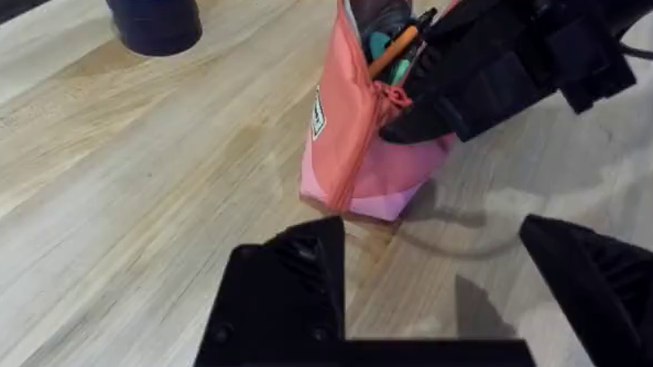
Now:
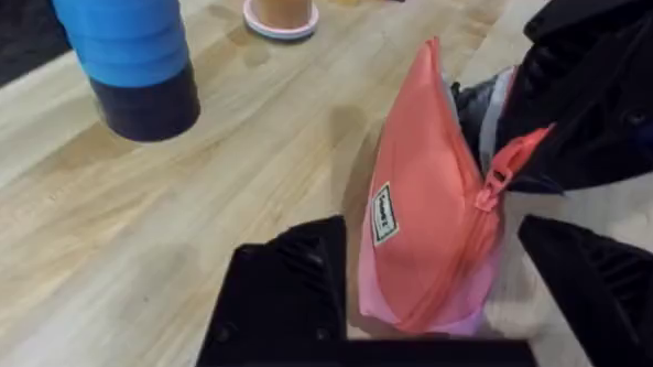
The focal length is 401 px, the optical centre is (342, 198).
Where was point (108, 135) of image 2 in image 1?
[121, 49]
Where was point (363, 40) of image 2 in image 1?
out of view
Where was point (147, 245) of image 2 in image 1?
[152, 135]
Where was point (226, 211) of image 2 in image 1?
[220, 112]
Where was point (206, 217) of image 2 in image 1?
[203, 116]
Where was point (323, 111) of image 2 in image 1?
[313, 36]
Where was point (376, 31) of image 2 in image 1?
out of view
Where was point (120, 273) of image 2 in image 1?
[130, 155]
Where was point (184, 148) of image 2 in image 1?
[187, 62]
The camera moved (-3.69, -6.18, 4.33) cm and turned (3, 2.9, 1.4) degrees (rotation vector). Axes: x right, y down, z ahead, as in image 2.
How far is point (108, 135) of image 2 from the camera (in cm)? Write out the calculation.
In image 1: (121, 49)
Lens distortion: small
Corrected for the turn = (121, 49) rotated by (-3, -2.9, -1.4) degrees = (95, 74)
Parallax in y = 74 - 135 = -61 px
Pixels from centre = 74 - 198 = -124 px
Depth = (focal length · move down - pixels from centre · move ahead) / parallax = (401 · (-6.18) - (-124) · 4.33) / (-61) = (-2478.18 - (-536.92)) / (-61) = -1941.26 / (-61) = 31.8 cm
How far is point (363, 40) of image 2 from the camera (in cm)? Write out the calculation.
In image 1: out of view, so can't triangulate
Depth by eye ≈ 44.8 cm
